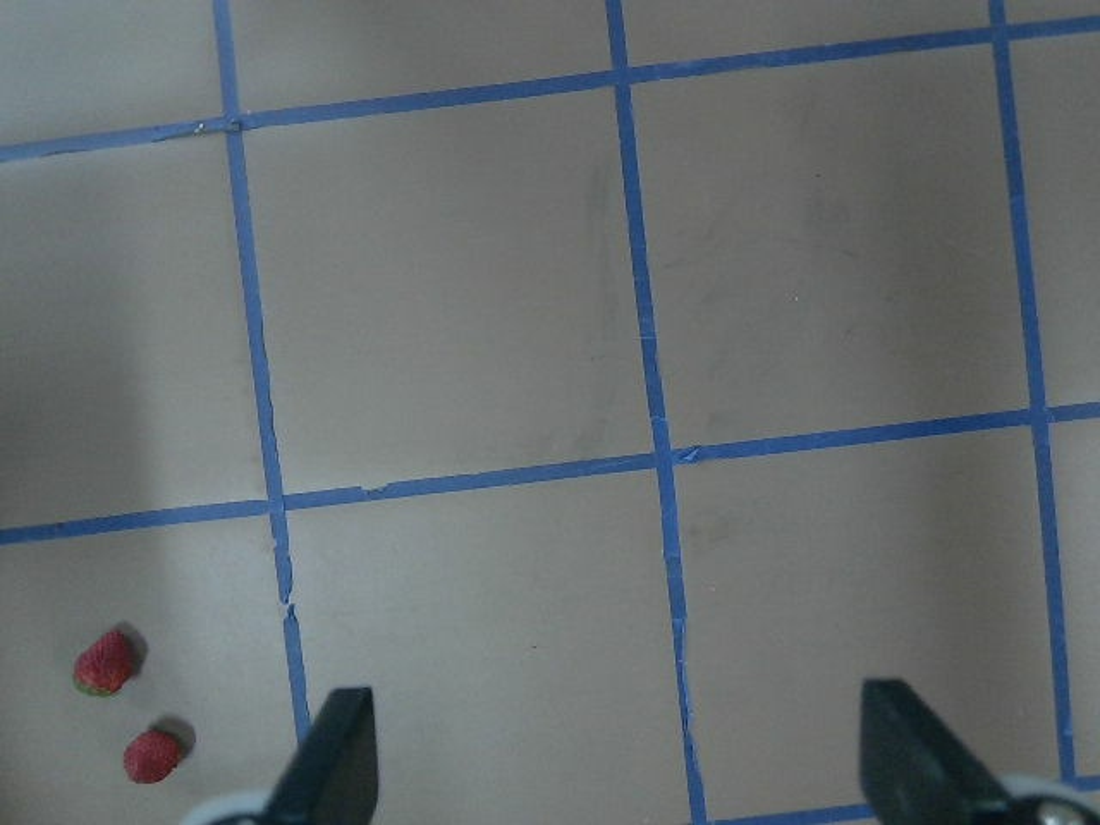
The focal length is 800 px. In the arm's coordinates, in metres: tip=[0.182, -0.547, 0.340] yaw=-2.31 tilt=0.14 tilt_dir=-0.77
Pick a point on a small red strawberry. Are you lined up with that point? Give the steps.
Small red strawberry: at (105, 666)
Going straight down, the gripper lands at: (576, 524)
Offset right in the picture: about -0.283 m
Offset up in the picture: about -0.077 m
Picture right, in the arm's axes = (cos(yaw), sin(yaw)) = (cos(-2.31), sin(-2.31)) = (-0.674, -0.739)
Picture up, in the arm's axes = (-sin(yaw), cos(yaw)) = (0.739, -0.674)
Move = offset right * picture right + offset up * picture up = -0.283 * (-0.674, -0.739) + (-0.077) * (0.739, -0.674) = (0.134, 0.261) m
Target = tip + move = (0.182, -0.547) + (0.134, 0.261) = (0.316, -0.286) m
Length of the move = sqrt(0.134^2 + 0.261^2) = 0.293 m
Lined up (within 0.02 m)? 0.293 >= 0.02, so no
